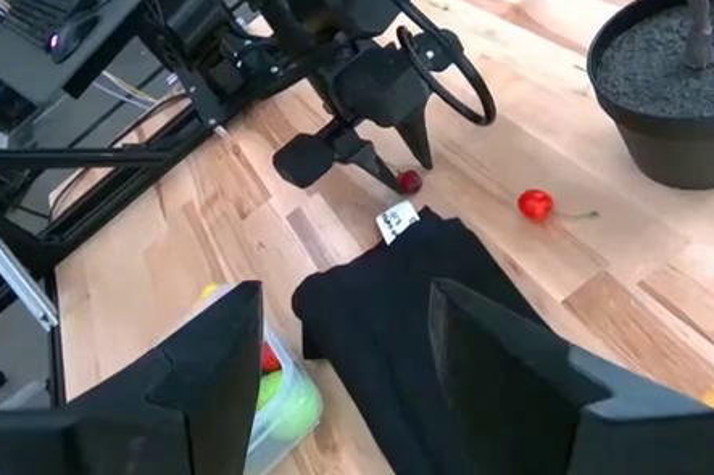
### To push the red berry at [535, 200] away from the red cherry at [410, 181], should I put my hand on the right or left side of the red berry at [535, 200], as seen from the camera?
left

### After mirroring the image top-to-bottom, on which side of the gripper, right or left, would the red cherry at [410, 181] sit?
right

